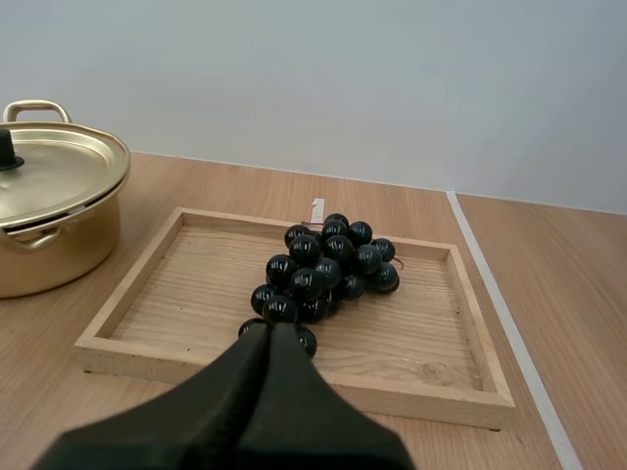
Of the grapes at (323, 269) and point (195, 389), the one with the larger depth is the grapes at (323, 269).
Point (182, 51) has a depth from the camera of 406 millimeters.
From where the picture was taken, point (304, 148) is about 463 millimeters away.
